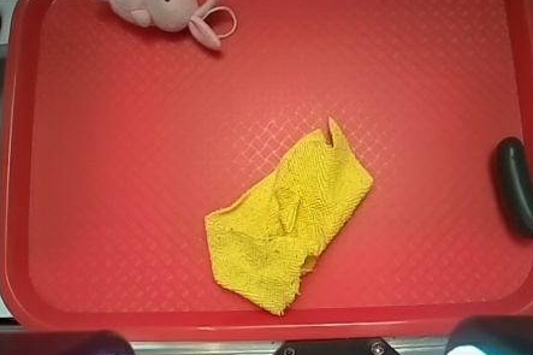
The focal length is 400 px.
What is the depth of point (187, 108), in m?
0.300
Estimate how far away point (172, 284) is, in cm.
28.6
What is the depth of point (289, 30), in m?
0.303
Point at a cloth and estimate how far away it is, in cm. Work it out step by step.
Location: (283, 220)
Opposite edges: (220, 285), (364, 166)
Span in pixels = √((364 - 220)² + (285 - 166)²) = 187 px
True span ≈ 13.1 cm
Distance = focal length × true span / span in pixels = 400 × 13.1 / 187 = 28.0 cm
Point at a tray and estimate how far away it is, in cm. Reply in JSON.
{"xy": [95, 220], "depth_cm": 29.3}
